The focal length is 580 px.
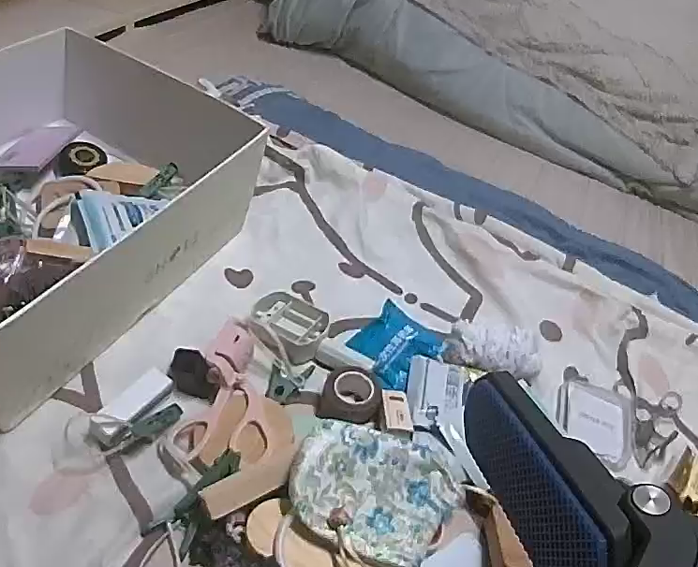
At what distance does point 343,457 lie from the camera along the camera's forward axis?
13.80 inches

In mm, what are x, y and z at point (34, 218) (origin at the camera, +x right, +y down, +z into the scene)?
(-279, -54, 460)

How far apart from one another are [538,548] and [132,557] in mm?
299

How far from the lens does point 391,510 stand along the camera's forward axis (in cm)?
35.4

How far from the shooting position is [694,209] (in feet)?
2.522

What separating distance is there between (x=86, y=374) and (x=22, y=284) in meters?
0.082

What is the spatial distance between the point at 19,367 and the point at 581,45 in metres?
0.834

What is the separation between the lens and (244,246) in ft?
1.752

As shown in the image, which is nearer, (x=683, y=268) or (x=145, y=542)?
(x=145, y=542)

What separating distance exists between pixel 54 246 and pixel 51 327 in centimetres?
11.1

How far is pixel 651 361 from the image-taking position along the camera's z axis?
20.18 inches

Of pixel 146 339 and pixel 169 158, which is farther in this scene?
pixel 169 158

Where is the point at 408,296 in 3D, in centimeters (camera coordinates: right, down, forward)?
(5.6, 1.2, 53.4)

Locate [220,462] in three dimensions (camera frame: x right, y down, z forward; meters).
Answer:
(-0.075, 0.112, 0.342)

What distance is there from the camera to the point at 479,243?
22.63 inches

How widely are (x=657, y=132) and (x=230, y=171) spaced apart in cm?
65.3

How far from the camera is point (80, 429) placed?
36.0 cm

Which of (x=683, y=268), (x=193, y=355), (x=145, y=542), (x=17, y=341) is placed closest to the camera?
(x=17, y=341)

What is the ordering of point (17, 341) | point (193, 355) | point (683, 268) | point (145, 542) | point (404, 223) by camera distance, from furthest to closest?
point (683, 268)
point (404, 223)
point (193, 355)
point (145, 542)
point (17, 341)

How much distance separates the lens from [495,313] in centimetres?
53.1

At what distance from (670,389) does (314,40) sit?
0.709m

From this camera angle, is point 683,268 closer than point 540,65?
Yes

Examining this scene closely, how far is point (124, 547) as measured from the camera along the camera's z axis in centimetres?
30.8
